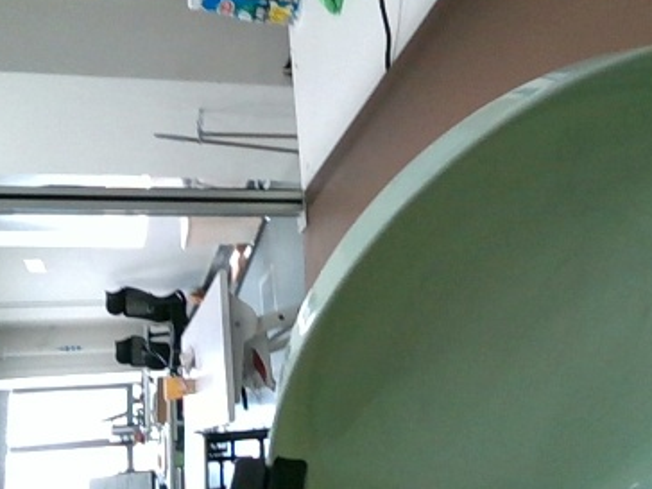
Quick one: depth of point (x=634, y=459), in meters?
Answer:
Close to 0.23 meters.
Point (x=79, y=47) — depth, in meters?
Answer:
I'd say 2.31 meters.
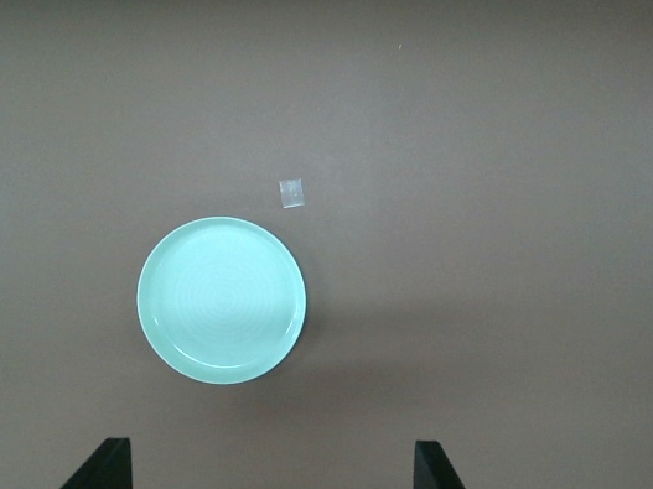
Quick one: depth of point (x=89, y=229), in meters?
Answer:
Close to 0.52 meters.
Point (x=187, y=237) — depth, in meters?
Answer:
I'd say 0.52 meters.
